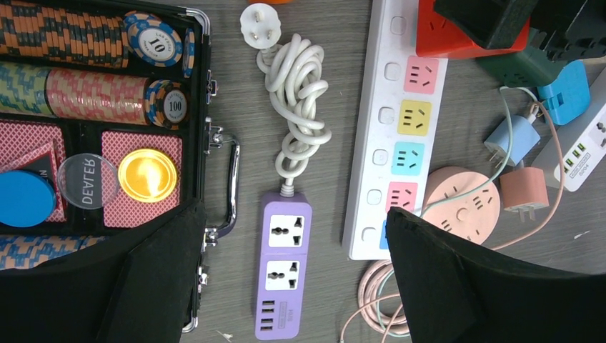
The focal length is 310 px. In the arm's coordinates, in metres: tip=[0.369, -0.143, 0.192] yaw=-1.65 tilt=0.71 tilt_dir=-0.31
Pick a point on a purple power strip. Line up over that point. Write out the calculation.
Purple power strip: at (279, 301)
Where the gripper would land: (265, 159)
Error right in the picture ≈ 0.009 m
Error up in the picture ≈ -0.150 m
Picture right, in the arm's axes = (cos(yaw), sin(yaw)) = (cos(-1.65), sin(-1.65)) = (-0.079, -0.997)
Picture up, in the arm's axes = (-sin(yaw), cos(yaw)) = (0.997, -0.079)
Move = error right × picture right + error up × picture up = 0.009 × (-0.079, -0.997) + (-0.150) × (0.997, -0.079) = (-0.150, 0.003) m
Target = tip + move = (0.369, -0.143) + (-0.150, 0.003) = (0.219, -0.140) m
Distance to move = √((-0.150)² + 0.003²) = 0.150 m
Lined up before the move (within 0.02 m)? 0.150 ≥ 0.02, so no
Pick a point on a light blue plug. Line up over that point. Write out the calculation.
Light blue plug: at (527, 137)
Where the gripper would land: (265, 159)
Error right in the picture ≈ 0.293 m
Error up in the picture ≈ 0.021 m
Picture right, in the arm's axes = (cos(yaw), sin(yaw)) = (cos(-1.65), sin(-1.65)) = (-0.079, -0.997)
Picture up, in the arm's axes = (-sin(yaw), cos(yaw)) = (0.997, -0.079)
Move = error right × picture right + error up × picture up = 0.293 × (-0.079, -0.997) + 0.021 × (0.997, -0.079) = (-0.002, -0.294) m
Target = tip + move = (0.369, -0.143) + (-0.002, -0.294) = (0.367, -0.437) m
Distance to move = √((-0.002)² + (-0.294)²) = 0.294 m
Lined up before the move (within 0.02 m)? 0.294 ≥ 0.02, so no
